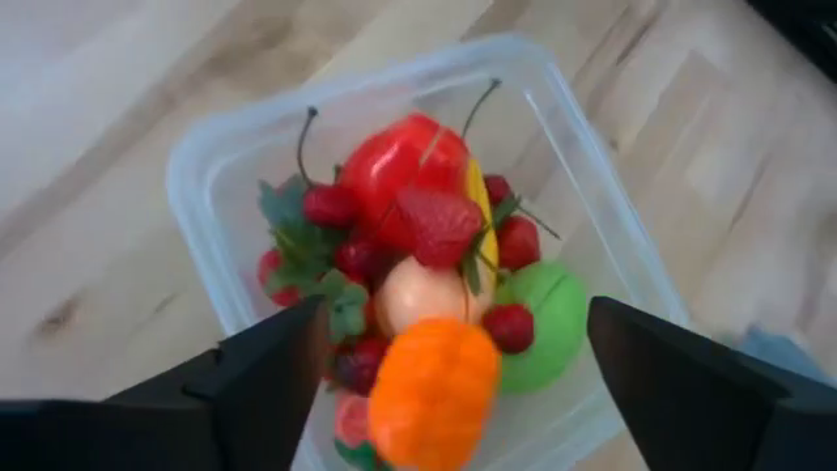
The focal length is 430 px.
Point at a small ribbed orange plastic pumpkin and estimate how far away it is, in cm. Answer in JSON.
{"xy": [432, 397], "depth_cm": 14.3}
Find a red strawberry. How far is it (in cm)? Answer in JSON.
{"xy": [510, 319], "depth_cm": 17.5}
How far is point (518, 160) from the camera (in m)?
0.259
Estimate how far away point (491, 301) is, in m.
0.182
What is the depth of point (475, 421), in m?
0.147
